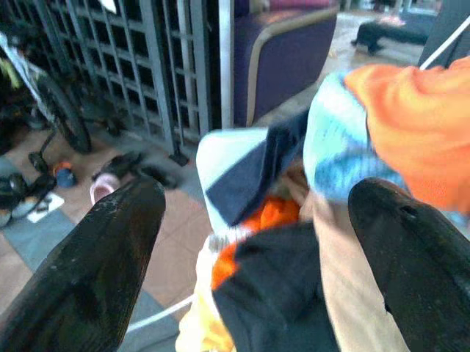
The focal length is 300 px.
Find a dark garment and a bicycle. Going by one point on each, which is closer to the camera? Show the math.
Dark garment: pixel (239, 192), depth: about 27.4 cm
Bicycle: pixel (54, 104), depth: about 111.8 cm
Compare the depths: 27.4 < 111.8
Closer: dark garment
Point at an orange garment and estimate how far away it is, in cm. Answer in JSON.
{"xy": [418, 109], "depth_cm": 18.5}
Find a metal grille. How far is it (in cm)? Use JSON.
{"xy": [136, 56], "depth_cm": 106.7}
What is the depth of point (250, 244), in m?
0.225
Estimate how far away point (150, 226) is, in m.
0.090
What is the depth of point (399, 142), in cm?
18.3
